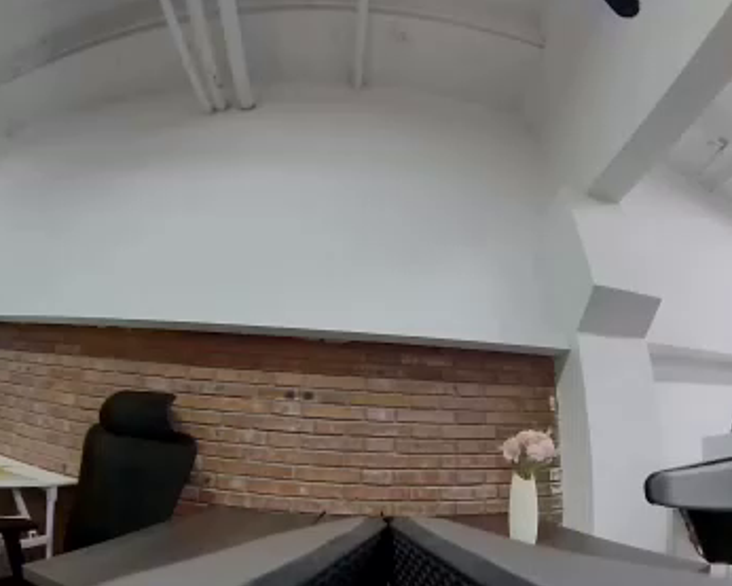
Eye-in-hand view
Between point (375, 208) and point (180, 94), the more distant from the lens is point (180, 94).
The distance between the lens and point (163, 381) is 1.2 m.
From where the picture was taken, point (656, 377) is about 1.1 m away.
